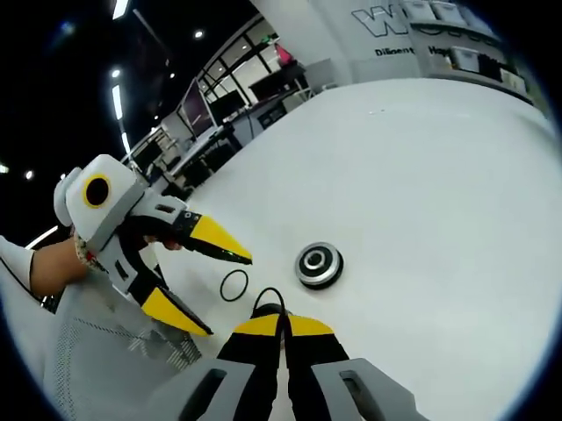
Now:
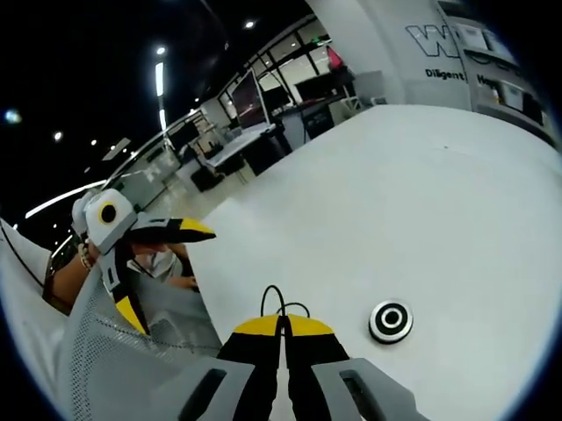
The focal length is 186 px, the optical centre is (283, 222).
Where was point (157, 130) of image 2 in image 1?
[122, 154]
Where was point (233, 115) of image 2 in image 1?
[190, 126]
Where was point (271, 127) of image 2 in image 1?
[219, 129]
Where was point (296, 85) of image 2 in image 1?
[250, 87]
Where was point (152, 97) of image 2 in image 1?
[113, 122]
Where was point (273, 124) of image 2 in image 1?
[221, 127]
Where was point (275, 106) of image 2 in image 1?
[231, 111]
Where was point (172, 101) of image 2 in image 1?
[133, 122]
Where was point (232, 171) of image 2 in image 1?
[199, 182]
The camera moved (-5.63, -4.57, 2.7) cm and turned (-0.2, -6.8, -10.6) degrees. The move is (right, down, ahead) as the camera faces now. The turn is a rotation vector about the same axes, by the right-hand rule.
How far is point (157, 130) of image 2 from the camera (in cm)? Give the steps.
Same point in image 1: (122, 154)
Lens distortion: too large to triangulate
Estimated depth ≈ 383.5 cm
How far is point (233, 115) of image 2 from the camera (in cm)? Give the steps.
Same point in image 1: (190, 126)
Lens distortion: too large to triangulate
Estimated depth ≈ 448.0 cm
